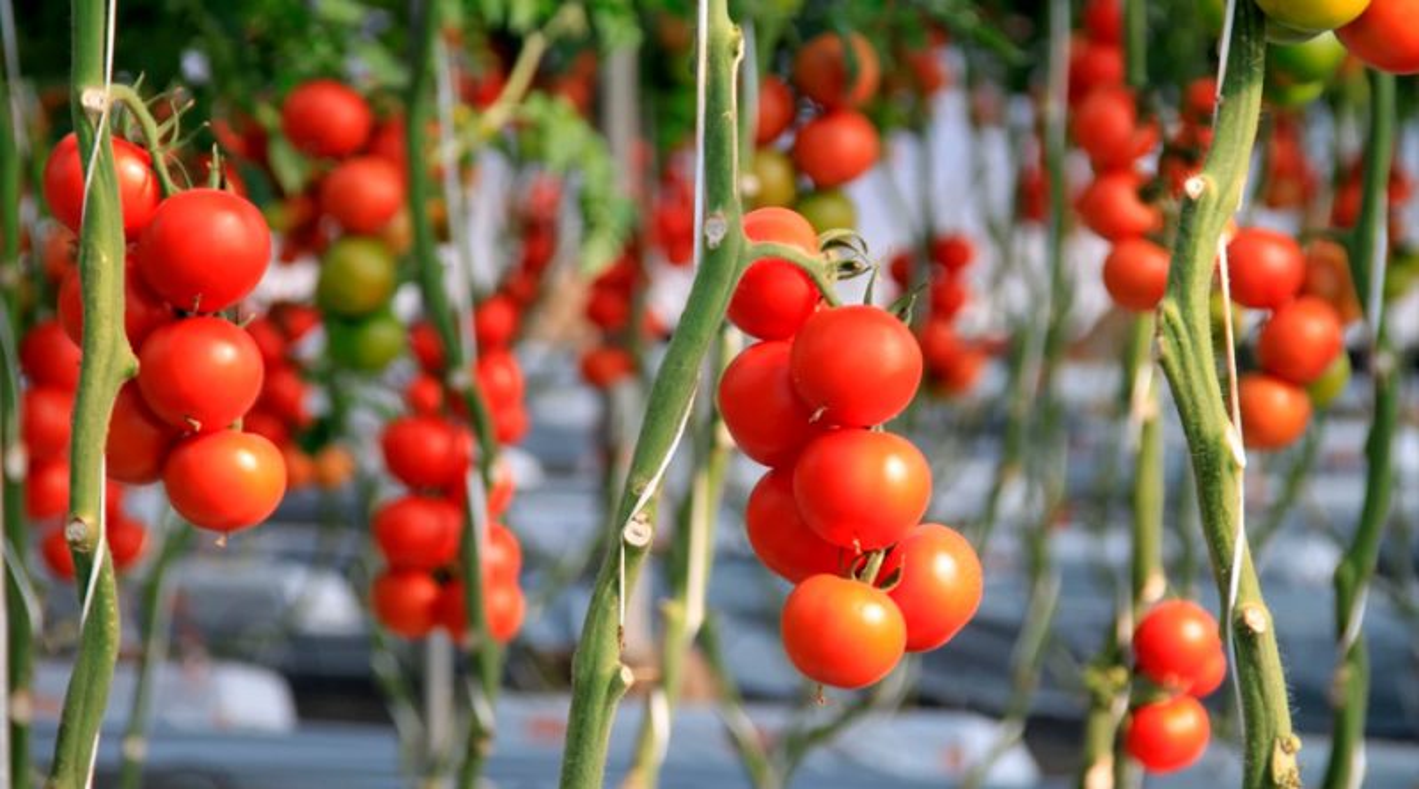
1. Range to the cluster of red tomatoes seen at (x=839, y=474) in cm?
That's 112.6cm.
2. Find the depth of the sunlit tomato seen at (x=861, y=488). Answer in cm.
112.0cm, roughly.
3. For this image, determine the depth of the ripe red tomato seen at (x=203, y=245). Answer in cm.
Depth: 119.2cm.
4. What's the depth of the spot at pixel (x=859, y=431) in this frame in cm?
Around 114.8cm.
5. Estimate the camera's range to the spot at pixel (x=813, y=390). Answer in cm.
Close to 113.9cm.
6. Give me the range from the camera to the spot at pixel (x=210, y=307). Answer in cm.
123.2cm or so.
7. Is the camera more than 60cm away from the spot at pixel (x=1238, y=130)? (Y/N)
Y.
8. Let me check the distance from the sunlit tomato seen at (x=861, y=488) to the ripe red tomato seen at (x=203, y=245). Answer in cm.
Roughly 32.2cm.
